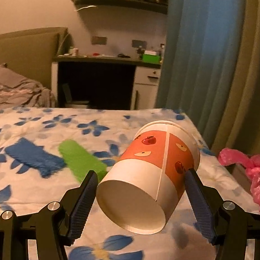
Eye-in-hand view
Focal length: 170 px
The green sponge near (81, 159) — depth, in centimetres?
32.7 centimeters

how wide is the paper cup near (152, 176), more than 10 centimeters? Write 1 for yes and 0 for no.
0

Which is the more faraway one, the flowered bedsheet near (4, 204) or the desk near (108, 75)?
the desk

Would you say the paper cup near (152, 176) or the blue cloth near (34, 158) is farther from the camera?
the blue cloth

